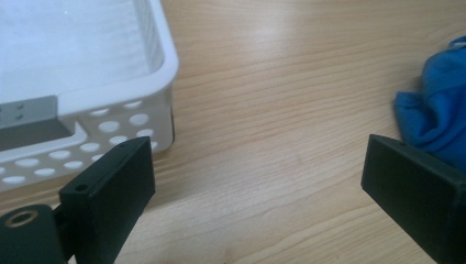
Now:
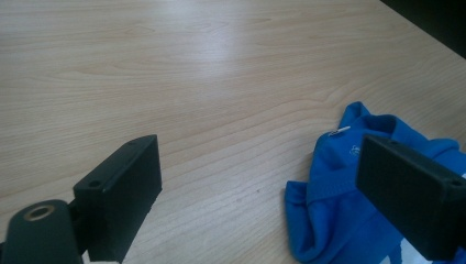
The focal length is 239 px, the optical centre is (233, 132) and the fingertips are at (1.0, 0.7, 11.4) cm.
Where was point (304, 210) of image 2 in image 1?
[417, 110]
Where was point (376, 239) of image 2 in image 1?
out of view
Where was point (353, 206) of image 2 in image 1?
out of view
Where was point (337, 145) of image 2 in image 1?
[455, 57]
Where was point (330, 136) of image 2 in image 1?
[443, 52]
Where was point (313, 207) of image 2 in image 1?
[435, 97]
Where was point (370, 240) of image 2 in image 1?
out of view
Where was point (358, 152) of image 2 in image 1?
out of view
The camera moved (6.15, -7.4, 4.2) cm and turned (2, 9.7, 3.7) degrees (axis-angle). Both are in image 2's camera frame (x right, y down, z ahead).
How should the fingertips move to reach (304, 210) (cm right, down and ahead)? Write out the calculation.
Match in image 1: (417, 110)
Lens distortion: small
With the camera's turn undone = (417, 110) rotated by (-2, -9.7, -3.7) degrees = (358, 111)
Disparity in y = 111 − 210 = -99 px
Pixels from centre = 111 − 132 = -21 px
Depth = (focal length × move down − pixels from centre × move ahead) / disparity = (239 × (-7.4) − (-21) × 4.2) / (-99) = (-1768.6 − (-88.2)) / (-99) = -1680.4 / (-99) = 17.0 cm
Right of the camera = (x − centre x) × depth / focal length = (304 − 233) × 17.0 / 239 = 5.1 cm
Down from the camera = (y − centre y) × depth / focal length = (210 − 132) × 17.0 / 239 = 5.5 cm
Offset = (right, down, depth) − fingertips = (5.1, 5.5, 17.0) − (1.0, 0.7, 11.4) = (4.1, 4.8, 5.6) cm
Between the fingers? no
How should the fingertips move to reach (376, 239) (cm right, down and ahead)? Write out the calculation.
Match in image 1: out of view, so can't triangulate
Depth ≈ 13.6 cm
Right of the camera = (x − centre x) × depth / focal length = (376 − 233) × 13.6 / 239 = 8.1 cm
Down from the camera = (y − centre y) × depth / focal length = (239 − 132) × 13.6 / 239 = 6.1 cm
Offset = (right, down, depth) − fingertips = (8.1, 6.1, 13.6) − (1.0, 0.7, 11.4) = (7.1, 5.4, 2.2) cm
Between the fingers? no
